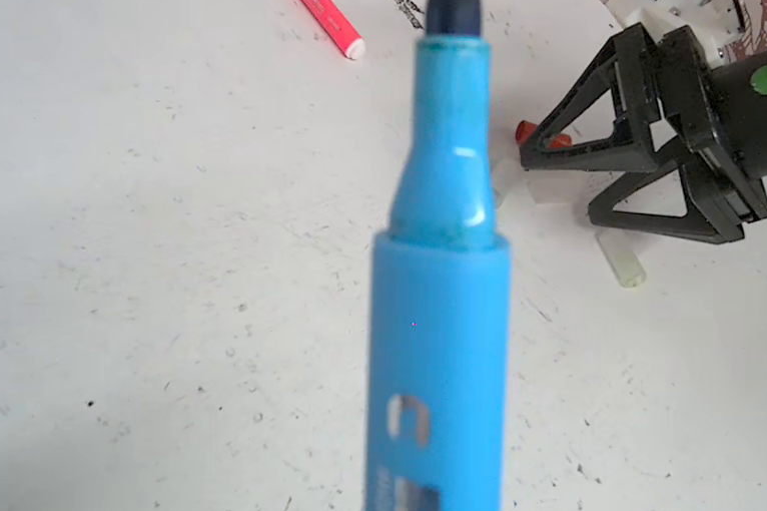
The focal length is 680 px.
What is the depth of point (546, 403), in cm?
33.7
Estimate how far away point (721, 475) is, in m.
0.354
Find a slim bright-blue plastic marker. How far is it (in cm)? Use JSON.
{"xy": [441, 257], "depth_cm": 6.4}
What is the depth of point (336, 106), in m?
0.425
